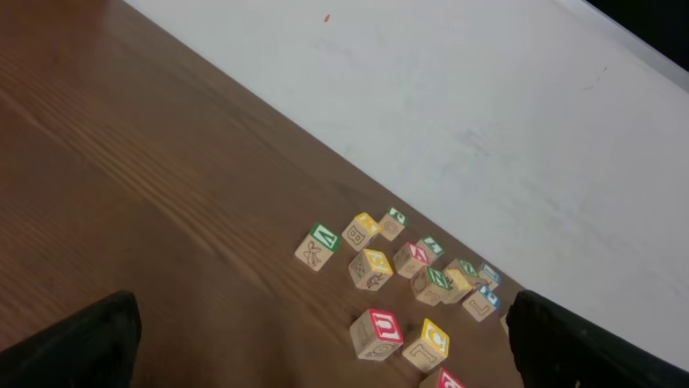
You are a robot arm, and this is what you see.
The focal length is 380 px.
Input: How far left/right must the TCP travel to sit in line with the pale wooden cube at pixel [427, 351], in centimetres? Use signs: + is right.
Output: 9.7
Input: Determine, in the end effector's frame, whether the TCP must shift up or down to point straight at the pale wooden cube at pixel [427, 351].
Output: down
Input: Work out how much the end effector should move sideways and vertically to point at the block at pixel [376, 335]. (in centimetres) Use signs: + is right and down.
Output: [4.7, 18.0]
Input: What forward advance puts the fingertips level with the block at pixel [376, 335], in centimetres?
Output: 15.2
